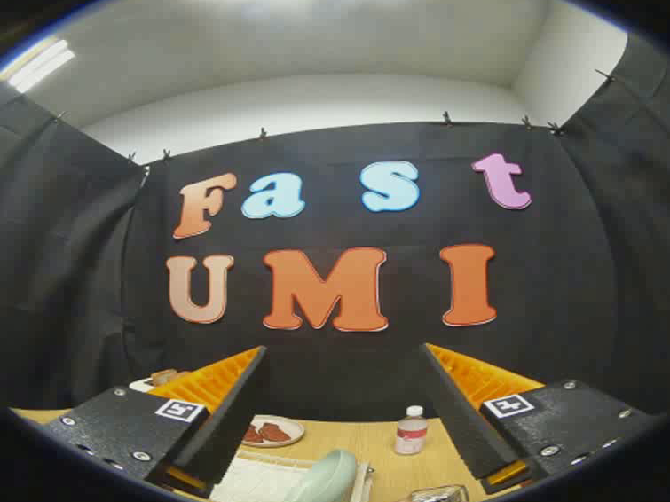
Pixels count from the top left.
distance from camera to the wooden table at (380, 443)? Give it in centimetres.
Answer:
51.2 centimetres.
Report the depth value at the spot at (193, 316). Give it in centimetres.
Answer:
81.2 centimetres.
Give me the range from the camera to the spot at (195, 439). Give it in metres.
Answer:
0.057 metres.
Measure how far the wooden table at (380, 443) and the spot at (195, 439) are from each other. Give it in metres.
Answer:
0.658 metres.
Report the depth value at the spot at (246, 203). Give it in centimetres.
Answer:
89.2 centimetres.
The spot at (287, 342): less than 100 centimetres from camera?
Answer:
Yes.
